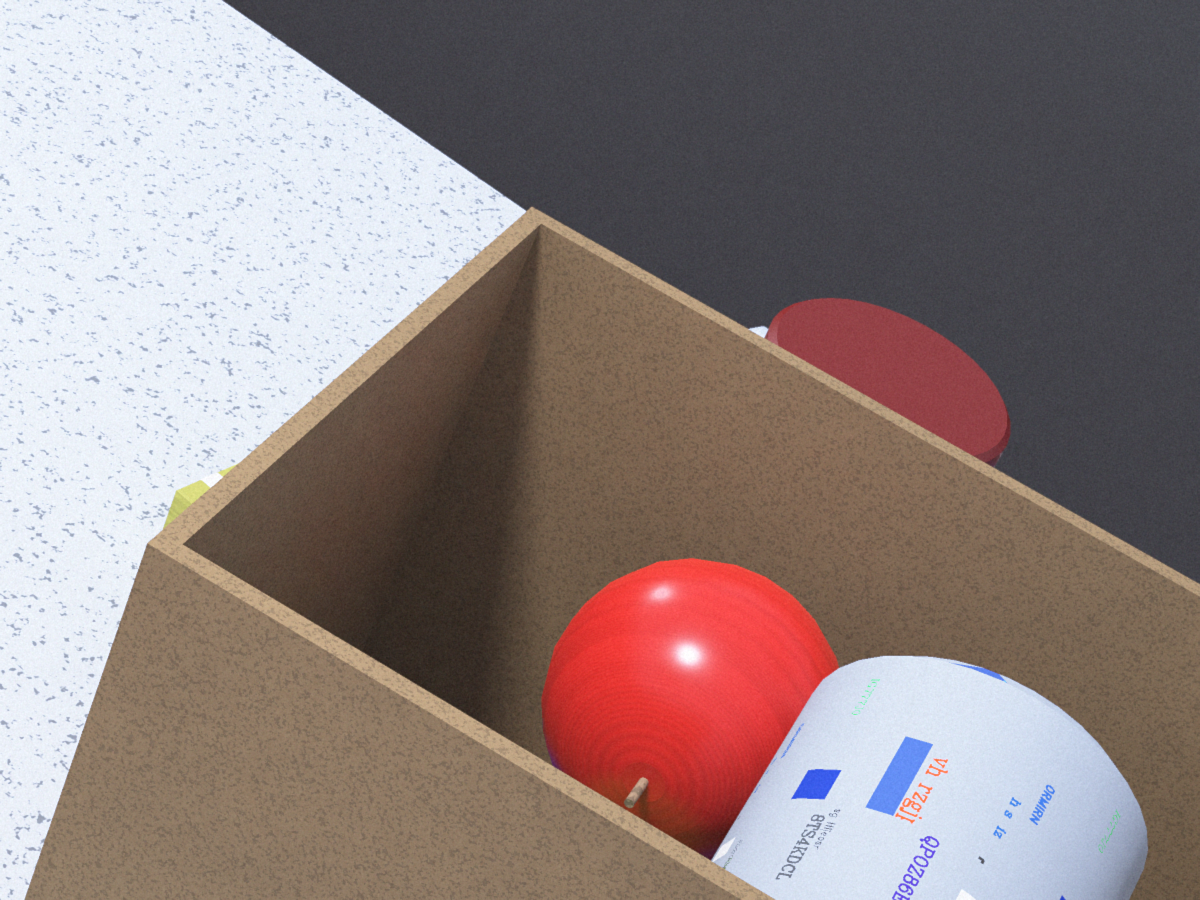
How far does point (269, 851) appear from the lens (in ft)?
1.891

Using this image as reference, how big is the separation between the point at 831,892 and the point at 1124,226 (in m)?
0.719

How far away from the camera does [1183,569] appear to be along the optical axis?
1270 mm

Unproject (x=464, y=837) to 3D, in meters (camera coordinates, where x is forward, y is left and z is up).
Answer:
(0.553, 0.028, -0.081)

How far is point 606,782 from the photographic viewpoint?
657 mm

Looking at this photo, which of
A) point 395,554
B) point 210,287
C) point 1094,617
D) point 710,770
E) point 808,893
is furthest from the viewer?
point 210,287

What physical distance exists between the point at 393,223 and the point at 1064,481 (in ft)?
1.380

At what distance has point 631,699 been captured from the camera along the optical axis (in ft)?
2.125

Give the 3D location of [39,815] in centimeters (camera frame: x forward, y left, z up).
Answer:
(71.5, 15.1, -9.8)

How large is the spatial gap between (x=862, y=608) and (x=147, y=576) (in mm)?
237

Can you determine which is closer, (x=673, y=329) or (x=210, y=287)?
(x=673, y=329)

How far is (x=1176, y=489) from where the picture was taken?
4.125 feet

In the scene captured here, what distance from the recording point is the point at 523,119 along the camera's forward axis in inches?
54.42

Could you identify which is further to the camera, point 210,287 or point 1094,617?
point 210,287

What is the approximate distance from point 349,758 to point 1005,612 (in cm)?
22.2

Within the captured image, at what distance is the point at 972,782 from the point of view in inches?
22.86

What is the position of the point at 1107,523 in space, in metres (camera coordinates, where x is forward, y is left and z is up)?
(1.283, -0.245, -0.035)

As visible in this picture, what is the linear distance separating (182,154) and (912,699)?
491 millimetres

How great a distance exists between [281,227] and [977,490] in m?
0.373

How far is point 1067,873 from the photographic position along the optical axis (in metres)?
0.581

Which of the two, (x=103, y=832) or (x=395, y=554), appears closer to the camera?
(x=103, y=832)

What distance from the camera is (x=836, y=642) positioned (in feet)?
2.403

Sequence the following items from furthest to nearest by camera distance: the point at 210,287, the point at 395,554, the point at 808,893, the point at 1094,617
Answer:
the point at 210,287
the point at 395,554
the point at 1094,617
the point at 808,893
